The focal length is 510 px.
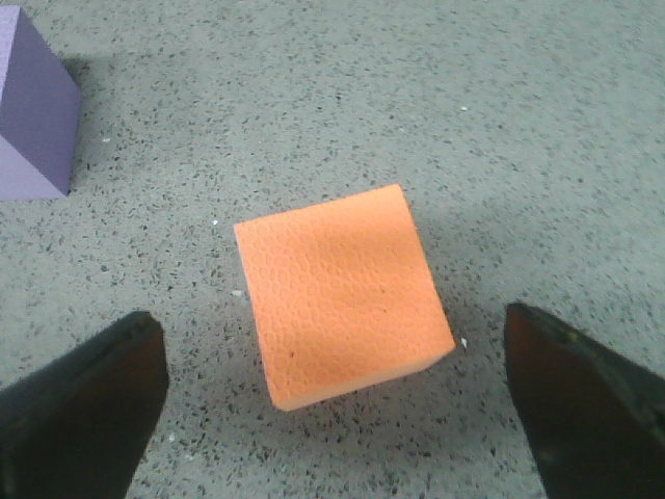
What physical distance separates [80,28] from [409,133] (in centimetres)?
18.3

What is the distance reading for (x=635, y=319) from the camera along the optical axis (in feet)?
0.728

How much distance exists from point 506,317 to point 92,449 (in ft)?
0.257

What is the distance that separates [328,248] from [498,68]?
16.3 centimetres

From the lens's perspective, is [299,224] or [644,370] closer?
[644,370]

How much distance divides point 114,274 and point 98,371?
6.17 inches

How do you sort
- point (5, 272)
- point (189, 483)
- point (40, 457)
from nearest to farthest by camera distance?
point (40, 457), point (189, 483), point (5, 272)

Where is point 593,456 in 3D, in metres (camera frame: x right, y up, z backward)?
(0.039, -0.034, -0.077)

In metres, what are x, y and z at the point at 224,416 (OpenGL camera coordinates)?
(-0.043, -0.076, -0.205)

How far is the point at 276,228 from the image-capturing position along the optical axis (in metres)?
0.169

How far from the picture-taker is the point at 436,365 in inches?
8.41

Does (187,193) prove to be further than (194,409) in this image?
Yes

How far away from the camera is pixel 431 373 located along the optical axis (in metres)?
0.212

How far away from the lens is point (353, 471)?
19.8cm

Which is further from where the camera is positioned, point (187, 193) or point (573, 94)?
point (573, 94)

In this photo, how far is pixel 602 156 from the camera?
251 mm

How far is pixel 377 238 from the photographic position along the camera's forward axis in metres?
0.169

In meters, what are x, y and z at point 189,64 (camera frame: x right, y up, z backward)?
(-0.075, 0.084, -0.266)

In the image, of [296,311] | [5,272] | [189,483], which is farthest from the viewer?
[5,272]

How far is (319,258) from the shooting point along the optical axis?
6.51 inches

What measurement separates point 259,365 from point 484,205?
0.126 m

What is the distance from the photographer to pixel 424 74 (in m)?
0.268

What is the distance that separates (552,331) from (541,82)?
0.696ft
